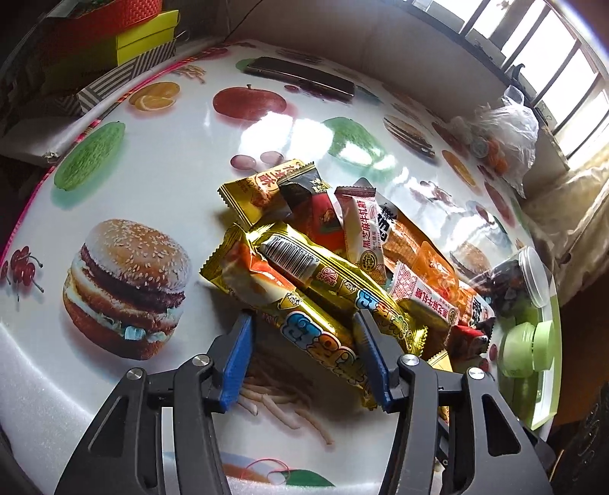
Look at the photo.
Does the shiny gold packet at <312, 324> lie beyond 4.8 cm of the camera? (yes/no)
Yes

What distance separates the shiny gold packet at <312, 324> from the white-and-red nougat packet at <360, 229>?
Roughly 7.1 cm

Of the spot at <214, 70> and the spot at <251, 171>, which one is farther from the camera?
The spot at <214, 70>

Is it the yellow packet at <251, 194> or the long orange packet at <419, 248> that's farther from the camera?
The long orange packet

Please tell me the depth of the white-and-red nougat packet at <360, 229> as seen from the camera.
Roughly 14.8 cm

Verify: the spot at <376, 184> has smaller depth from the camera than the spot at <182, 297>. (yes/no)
No

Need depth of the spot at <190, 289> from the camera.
Roughly 12.2 cm

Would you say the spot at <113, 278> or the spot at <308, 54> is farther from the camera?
The spot at <308, 54>

